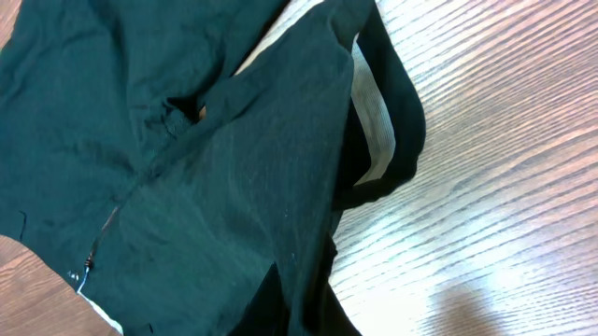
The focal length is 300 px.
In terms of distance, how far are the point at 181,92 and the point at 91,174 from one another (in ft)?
0.540

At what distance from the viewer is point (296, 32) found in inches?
9.75

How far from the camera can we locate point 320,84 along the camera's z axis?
231mm

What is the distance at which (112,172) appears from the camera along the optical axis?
1.131 ft

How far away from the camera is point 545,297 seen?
0.816 ft

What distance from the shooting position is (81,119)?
343mm

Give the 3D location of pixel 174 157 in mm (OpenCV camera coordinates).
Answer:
(-124, -10, 307)

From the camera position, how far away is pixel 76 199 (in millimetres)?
372

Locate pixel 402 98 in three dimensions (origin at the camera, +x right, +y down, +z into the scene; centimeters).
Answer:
(8.6, -5.5, 24.5)

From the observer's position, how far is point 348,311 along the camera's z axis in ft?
1.010

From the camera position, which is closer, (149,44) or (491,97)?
(491,97)

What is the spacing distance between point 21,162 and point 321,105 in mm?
402

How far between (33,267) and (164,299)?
0.263 metres

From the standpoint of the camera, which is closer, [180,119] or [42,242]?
[180,119]

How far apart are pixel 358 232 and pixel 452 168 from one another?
0.101 meters

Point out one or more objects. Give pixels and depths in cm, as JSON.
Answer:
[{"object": "thin zip", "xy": [111, 217], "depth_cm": 36.0}]

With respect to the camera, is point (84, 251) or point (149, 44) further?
point (84, 251)

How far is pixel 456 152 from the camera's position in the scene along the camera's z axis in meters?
0.246
